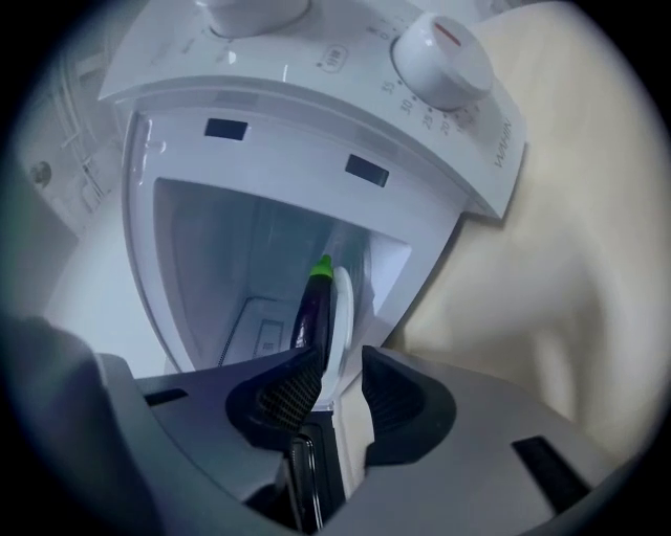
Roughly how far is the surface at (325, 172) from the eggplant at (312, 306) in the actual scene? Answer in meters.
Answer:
Just about 0.104 m.
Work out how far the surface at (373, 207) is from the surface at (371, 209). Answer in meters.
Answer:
Somewhere around 0.002 m.
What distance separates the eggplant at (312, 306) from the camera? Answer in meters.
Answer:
Maybe 0.135 m.
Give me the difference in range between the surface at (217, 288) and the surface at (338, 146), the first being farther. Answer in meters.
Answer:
0.172 m.
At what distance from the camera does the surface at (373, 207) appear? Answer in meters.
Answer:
That's 0.090 m.
